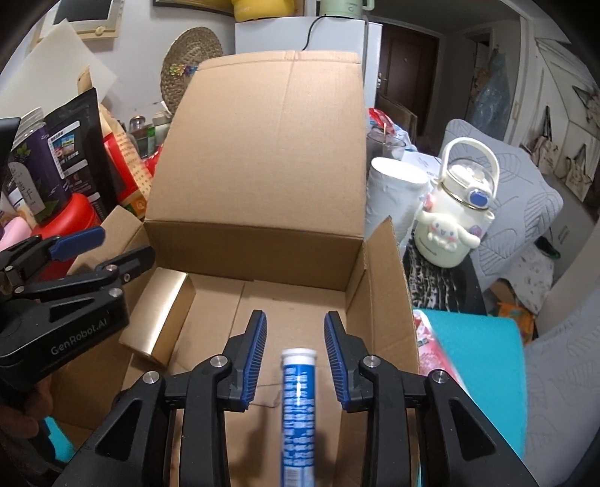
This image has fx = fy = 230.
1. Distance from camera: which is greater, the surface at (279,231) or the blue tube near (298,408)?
the surface at (279,231)
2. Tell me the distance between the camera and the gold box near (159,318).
0.191 m
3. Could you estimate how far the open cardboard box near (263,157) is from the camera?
0.207 m
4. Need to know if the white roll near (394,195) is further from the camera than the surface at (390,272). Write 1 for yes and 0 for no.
1
